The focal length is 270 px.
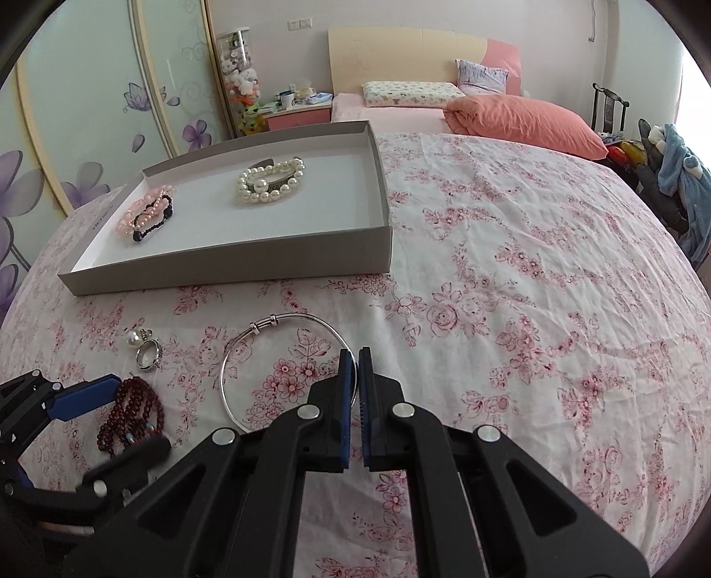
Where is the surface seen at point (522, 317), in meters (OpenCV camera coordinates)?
(0.096, 0.017, 0.135)

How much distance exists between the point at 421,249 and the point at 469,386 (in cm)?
9.4

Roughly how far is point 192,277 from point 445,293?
159 millimetres

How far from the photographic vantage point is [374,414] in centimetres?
7.9

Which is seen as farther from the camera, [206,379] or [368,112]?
[368,112]

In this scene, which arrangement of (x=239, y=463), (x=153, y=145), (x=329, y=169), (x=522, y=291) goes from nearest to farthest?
1. (x=239, y=463)
2. (x=522, y=291)
3. (x=329, y=169)
4. (x=153, y=145)

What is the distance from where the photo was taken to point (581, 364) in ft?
0.36

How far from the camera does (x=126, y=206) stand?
25.7 centimetres

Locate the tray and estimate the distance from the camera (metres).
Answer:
(249,262), 0.149 metres

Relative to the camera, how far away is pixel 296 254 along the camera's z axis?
14.7cm

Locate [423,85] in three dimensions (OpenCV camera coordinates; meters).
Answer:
(0.457, -1.360, 1.428)

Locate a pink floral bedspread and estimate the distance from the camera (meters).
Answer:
(511,288), 0.148 meters

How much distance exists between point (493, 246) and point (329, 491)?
17.8cm

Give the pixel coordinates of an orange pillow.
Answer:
(525, 117)

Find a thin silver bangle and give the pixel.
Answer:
(249, 356)

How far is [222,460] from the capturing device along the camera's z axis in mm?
54

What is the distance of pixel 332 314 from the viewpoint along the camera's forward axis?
5.83 inches

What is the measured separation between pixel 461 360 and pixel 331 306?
0.07 meters

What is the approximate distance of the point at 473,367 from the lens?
0.12 m

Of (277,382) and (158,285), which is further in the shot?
(158,285)

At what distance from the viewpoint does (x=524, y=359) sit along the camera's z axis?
0.12m
